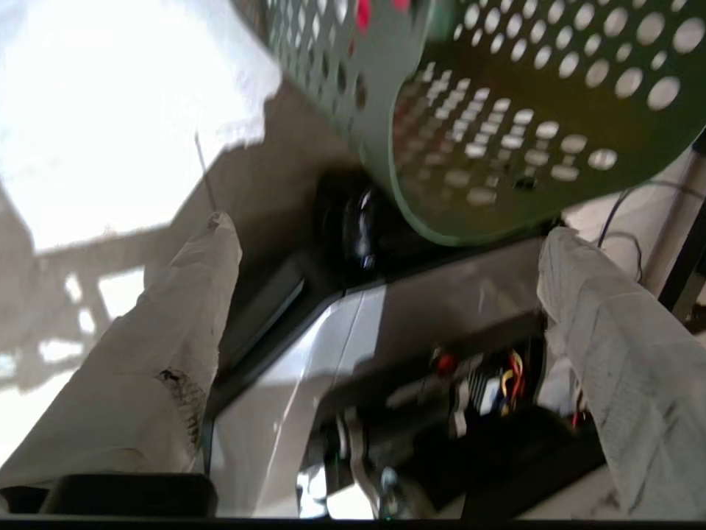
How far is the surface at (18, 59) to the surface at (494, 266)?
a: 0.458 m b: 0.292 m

a

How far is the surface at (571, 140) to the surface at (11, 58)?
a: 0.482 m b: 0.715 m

a

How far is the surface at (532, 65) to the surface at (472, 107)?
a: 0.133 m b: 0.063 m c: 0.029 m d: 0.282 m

b

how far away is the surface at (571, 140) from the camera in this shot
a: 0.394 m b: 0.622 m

a

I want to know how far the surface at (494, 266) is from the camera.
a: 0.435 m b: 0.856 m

a

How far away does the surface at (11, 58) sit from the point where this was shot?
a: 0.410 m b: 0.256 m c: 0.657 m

a

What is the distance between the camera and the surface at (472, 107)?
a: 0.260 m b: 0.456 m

b

